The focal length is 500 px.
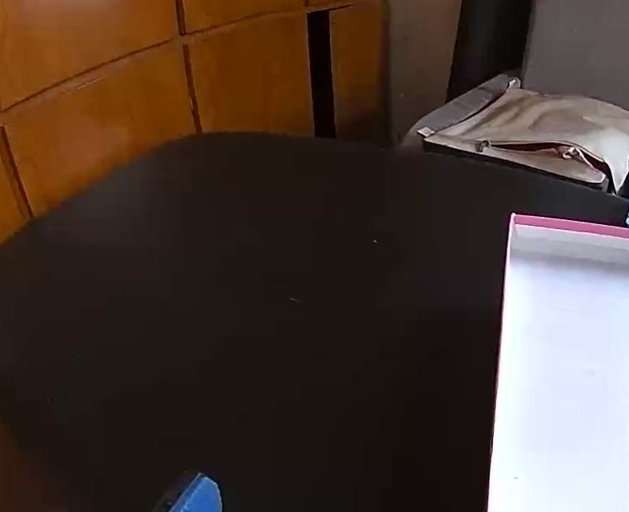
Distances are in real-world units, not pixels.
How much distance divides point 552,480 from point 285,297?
0.255m

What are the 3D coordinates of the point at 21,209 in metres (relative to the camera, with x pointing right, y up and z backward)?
(-0.470, 0.090, -0.686)

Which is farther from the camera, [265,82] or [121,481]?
[265,82]

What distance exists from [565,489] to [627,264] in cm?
21.2

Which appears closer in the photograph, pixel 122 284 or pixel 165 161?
pixel 122 284

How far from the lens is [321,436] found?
27.6cm

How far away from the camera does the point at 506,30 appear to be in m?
1.031

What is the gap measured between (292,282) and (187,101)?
65.1 cm

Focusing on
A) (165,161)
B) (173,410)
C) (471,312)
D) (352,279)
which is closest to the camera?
(173,410)

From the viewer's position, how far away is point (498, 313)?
33.9 centimetres

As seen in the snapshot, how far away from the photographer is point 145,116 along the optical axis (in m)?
0.856

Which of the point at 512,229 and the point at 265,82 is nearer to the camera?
the point at 512,229

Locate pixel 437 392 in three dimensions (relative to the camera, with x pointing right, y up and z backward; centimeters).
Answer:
(7.4, -8.3, -28.7)

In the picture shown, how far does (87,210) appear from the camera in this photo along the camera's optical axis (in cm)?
65.6

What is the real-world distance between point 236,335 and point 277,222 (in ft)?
0.572

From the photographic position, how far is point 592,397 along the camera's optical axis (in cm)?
23.6

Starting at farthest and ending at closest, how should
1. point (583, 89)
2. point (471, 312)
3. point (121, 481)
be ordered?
1. point (583, 89)
2. point (471, 312)
3. point (121, 481)

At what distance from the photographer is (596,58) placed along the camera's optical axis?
0.870m

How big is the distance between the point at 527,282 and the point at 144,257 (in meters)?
0.375

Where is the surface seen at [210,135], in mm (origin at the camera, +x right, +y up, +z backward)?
(-184, 207, -826)

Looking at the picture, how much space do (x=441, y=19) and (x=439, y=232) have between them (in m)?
1.128

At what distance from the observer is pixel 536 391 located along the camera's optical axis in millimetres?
248

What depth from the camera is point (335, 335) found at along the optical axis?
35.1cm
